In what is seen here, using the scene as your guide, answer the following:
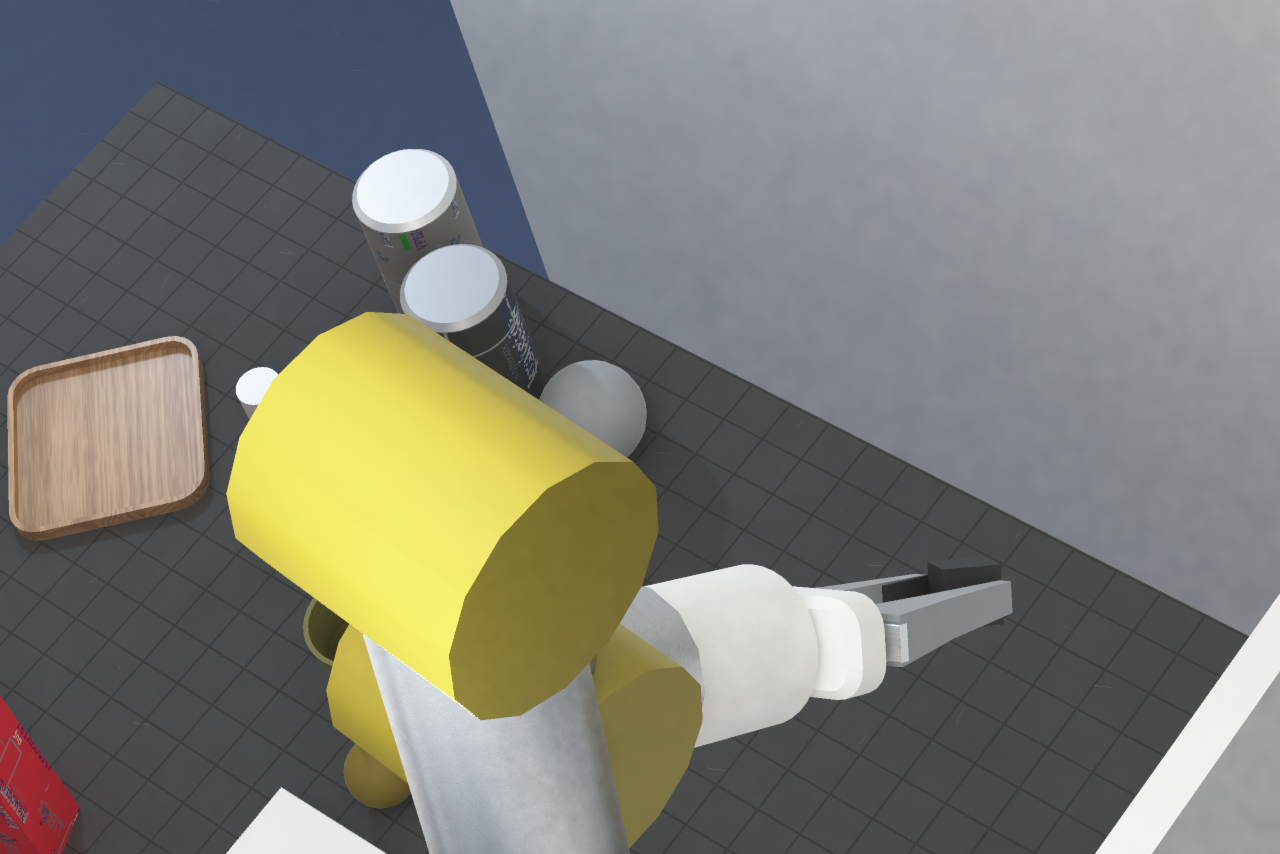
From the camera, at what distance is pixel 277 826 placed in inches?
70.07

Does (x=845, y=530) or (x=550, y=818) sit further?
(x=845, y=530)

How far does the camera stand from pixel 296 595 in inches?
75.10

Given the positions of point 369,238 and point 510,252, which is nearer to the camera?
point 369,238

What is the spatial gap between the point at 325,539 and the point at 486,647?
6.7cm

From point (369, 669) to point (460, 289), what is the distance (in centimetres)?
64.5

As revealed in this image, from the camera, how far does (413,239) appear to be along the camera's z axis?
1906 millimetres

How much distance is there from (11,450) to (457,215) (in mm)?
335

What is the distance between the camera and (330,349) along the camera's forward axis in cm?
108.9

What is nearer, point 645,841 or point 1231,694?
point 1231,694

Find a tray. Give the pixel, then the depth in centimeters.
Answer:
(107, 438), 200.1 centimeters

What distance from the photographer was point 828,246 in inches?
92.35

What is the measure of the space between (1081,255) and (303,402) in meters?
1.129

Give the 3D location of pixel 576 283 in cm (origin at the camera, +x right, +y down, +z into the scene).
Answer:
(-5.5, -12.4, 269.4)

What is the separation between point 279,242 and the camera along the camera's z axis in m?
2.072

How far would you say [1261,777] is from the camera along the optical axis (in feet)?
4.584

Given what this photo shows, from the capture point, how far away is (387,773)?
177.9 cm

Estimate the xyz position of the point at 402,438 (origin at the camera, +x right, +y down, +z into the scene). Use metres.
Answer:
(-0.081, 0.004, 1.061)
